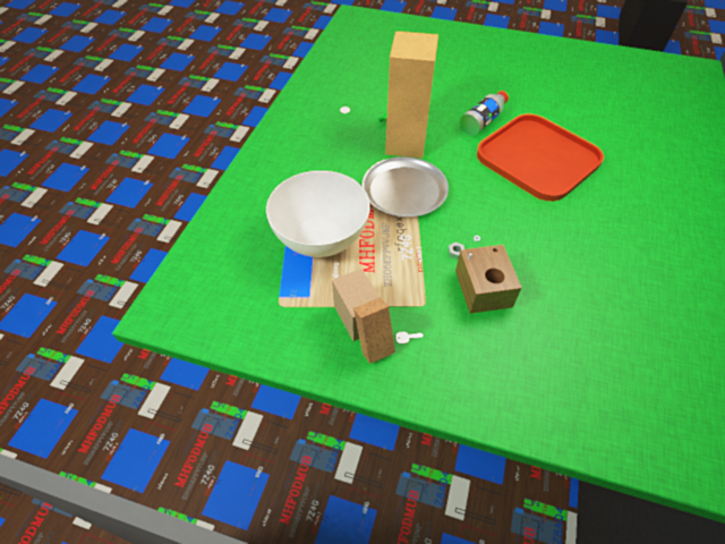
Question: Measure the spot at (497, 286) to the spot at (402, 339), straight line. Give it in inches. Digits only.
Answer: 7

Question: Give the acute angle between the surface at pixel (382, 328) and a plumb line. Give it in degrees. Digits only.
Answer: 19

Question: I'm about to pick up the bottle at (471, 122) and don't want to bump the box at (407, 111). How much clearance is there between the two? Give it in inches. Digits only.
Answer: 3

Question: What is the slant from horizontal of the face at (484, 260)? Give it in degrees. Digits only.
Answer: 0

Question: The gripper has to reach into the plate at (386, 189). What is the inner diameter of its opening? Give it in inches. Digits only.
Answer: 7

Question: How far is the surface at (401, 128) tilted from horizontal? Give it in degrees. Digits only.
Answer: 90

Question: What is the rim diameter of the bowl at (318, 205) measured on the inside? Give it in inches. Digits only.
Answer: 7

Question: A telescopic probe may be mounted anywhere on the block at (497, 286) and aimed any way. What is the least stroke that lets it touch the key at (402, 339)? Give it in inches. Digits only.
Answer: 4

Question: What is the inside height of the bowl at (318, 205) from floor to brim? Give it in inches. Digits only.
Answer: 3

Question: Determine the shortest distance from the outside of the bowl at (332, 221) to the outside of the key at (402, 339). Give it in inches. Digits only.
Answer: 7

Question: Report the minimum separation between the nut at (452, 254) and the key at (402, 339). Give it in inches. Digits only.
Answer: 7

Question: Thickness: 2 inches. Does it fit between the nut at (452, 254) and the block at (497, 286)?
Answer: no

